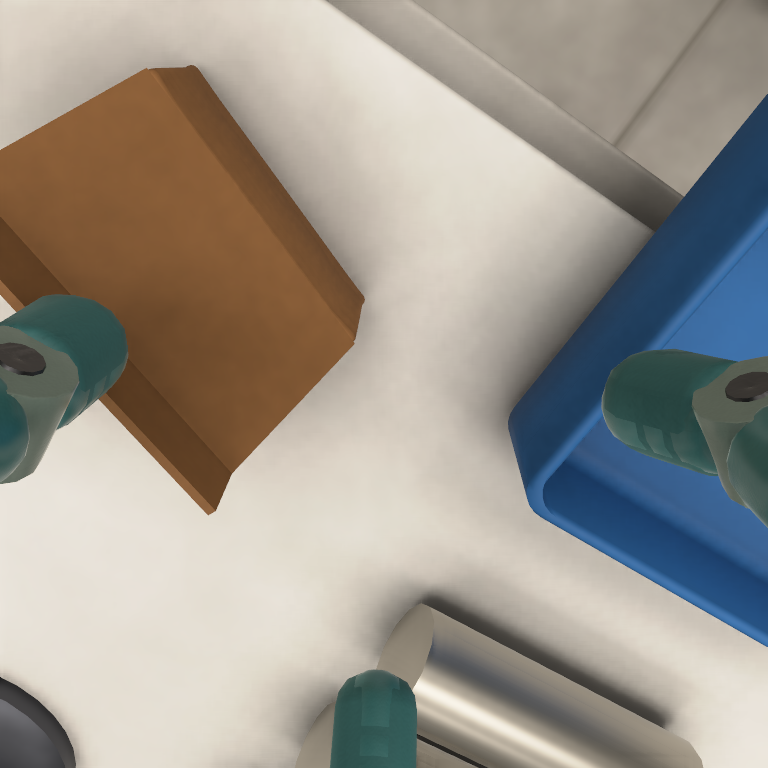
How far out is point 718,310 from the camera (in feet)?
0.666

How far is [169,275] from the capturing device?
0.149 metres

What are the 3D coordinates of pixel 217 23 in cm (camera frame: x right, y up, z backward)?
(-4.3, 9.3, -17.9)

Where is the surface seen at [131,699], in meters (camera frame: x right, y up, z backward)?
(-0.103, -0.129, -0.284)

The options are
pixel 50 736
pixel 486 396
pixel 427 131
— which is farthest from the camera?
pixel 50 736

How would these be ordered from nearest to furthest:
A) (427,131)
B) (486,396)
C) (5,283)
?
1. (5,283)
2. (427,131)
3. (486,396)

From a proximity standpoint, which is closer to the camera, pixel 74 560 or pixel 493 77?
pixel 493 77

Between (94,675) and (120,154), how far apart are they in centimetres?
22.1

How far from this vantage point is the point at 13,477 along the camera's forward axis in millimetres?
98

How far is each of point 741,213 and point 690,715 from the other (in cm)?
21.2

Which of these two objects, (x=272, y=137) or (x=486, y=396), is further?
(x=486, y=396)

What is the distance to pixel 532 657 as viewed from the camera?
0.267m

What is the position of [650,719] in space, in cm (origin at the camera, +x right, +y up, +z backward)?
(10.7, -13.5, -27.9)

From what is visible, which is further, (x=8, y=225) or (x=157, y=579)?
(x=157, y=579)

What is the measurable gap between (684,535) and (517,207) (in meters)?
0.122

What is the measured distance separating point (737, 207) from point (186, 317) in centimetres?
12.8

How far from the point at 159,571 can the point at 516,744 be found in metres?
0.139

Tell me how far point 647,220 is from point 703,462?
165 millimetres

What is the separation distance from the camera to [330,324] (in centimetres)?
17.3

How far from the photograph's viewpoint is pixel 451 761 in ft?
0.901

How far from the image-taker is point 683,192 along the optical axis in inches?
36.45

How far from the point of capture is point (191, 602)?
0.262 m

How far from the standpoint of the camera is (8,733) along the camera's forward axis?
27.6cm
